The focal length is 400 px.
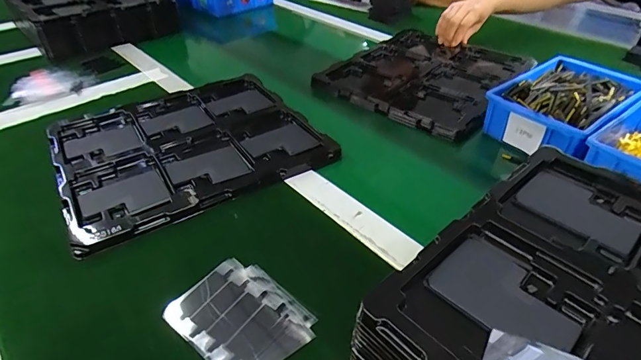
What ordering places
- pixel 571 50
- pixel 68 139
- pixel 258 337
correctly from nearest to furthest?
pixel 258 337 < pixel 68 139 < pixel 571 50

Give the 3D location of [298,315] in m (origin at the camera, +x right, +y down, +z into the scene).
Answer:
(-0.019, 0.119, 0.350)

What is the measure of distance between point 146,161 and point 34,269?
0.19m

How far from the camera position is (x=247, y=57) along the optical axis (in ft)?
4.14

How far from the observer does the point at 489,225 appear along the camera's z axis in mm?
320

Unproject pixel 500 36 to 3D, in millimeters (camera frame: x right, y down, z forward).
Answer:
(415, -333, 918)

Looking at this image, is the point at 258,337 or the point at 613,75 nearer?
the point at 258,337

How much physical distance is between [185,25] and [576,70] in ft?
2.88

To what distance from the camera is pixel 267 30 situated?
1.17 metres

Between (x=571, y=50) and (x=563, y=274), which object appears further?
(x=571, y=50)

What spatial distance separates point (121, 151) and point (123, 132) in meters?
0.05

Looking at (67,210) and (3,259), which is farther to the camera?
(67,210)

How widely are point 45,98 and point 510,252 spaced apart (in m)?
0.73

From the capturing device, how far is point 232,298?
1.183 feet

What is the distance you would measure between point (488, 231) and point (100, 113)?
0.57 m

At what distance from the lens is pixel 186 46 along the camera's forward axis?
3.396 feet

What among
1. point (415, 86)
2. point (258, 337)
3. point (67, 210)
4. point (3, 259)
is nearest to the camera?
point (258, 337)

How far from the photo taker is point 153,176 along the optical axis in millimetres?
503

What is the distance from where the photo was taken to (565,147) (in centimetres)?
49.7

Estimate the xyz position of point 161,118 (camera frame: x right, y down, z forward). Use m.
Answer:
(-0.245, -0.095, 0.612)

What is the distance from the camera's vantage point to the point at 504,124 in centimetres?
55.6

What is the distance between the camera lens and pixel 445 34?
33.23 inches

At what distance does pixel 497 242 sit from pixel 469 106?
379 mm
